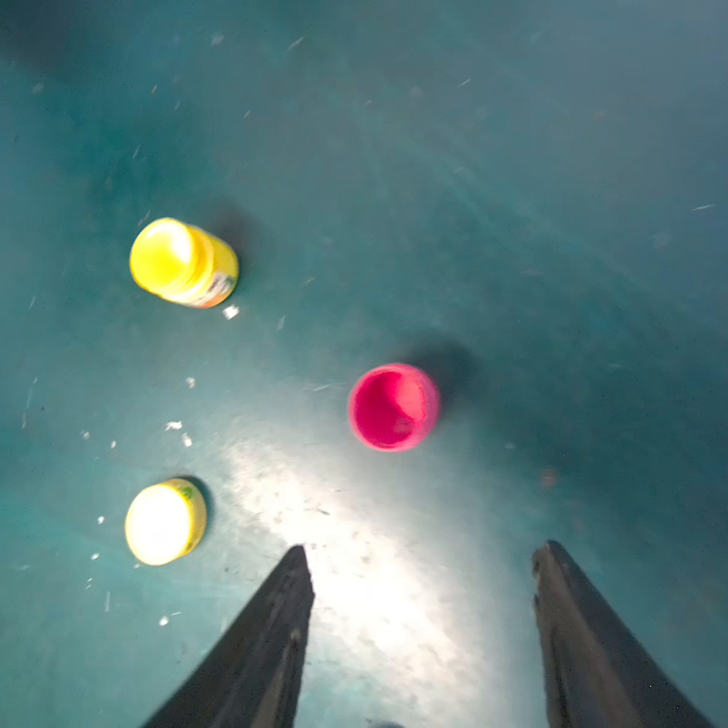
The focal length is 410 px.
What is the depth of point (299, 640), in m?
0.089
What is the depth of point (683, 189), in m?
0.178
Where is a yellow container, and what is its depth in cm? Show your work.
Pixel: (185, 266)
Edge pixels: (168, 300), (200, 229)
Size in the image = √((200 − 168)² + (300 − 229)²) = 78 px
Actual size ≈ 3.3 cm
Depth = focal length × actual size / size in the image = 410 × 3.3 / 78 = 17.3 cm
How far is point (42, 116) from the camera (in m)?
0.241
